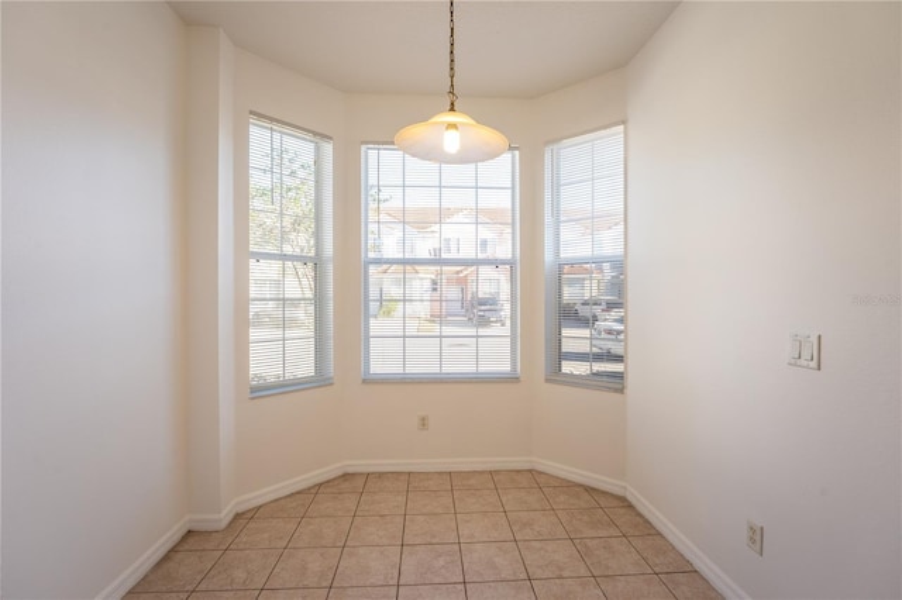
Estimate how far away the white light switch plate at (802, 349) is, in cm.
129.6
